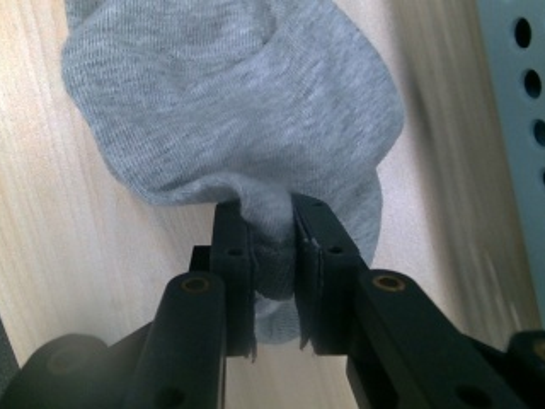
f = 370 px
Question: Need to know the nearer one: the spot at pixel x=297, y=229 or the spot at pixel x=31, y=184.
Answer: the spot at pixel x=297, y=229

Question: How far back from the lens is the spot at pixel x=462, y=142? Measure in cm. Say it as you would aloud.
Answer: fourteen centimetres

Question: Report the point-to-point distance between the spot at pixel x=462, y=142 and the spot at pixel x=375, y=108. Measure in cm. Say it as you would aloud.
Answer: five centimetres

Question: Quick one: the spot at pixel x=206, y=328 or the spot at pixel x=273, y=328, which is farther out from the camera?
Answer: the spot at pixel x=273, y=328

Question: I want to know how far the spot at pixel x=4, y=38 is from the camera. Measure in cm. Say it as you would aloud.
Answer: thirteen centimetres

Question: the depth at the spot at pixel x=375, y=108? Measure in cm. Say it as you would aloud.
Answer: eleven centimetres

